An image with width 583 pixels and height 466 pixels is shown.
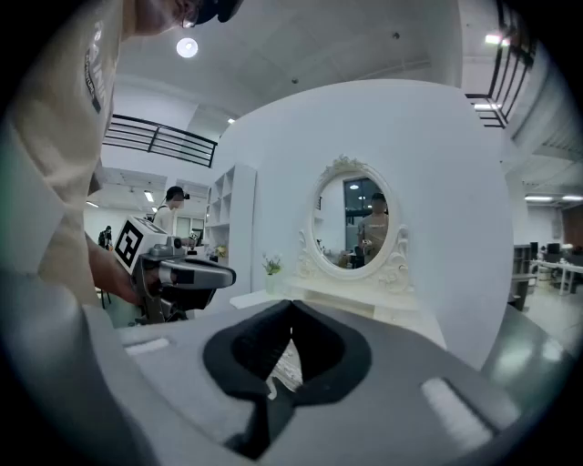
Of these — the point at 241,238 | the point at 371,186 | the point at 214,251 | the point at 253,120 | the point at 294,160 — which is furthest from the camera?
the point at 253,120

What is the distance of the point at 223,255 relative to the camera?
1.521 m

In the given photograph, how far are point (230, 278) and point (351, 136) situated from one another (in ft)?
3.400

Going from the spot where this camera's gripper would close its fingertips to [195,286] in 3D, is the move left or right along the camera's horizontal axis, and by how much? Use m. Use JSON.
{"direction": "left", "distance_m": 0.120}

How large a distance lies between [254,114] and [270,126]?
33.70 inches

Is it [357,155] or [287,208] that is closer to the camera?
[357,155]

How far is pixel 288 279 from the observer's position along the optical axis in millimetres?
888

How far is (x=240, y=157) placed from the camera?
1866mm

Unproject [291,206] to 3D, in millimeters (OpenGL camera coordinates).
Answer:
(-11, 197, -1082)

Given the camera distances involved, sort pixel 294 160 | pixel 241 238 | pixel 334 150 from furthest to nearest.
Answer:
pixel 241 238
pixel 294 160
pixel 334 150

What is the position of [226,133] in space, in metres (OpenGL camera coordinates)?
(-1.588, 2.348, -2.720)

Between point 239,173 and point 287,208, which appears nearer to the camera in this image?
point 287,208

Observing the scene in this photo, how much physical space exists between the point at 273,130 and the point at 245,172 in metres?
0.604

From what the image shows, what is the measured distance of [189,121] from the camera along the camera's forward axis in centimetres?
277.3

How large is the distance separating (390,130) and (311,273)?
3.361ft

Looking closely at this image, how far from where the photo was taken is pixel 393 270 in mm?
568

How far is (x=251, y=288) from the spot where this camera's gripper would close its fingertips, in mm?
1435

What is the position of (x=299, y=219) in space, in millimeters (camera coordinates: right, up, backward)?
(50, 82, -1012)

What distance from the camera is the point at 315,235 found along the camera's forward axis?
0.915m

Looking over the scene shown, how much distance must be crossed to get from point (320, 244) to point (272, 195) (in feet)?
2.194

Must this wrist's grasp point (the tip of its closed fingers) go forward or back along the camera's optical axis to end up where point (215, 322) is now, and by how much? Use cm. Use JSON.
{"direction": "back", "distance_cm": 4.8}

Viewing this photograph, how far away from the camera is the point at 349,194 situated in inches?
31.14

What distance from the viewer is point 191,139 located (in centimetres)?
289.4

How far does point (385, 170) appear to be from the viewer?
24.94 inches

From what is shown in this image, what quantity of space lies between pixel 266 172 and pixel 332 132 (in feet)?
2.498

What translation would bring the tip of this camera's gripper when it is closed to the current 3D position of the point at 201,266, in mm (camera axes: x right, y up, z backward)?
(-122, 3, -66)

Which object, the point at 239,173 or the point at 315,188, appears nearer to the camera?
the point at 315,188
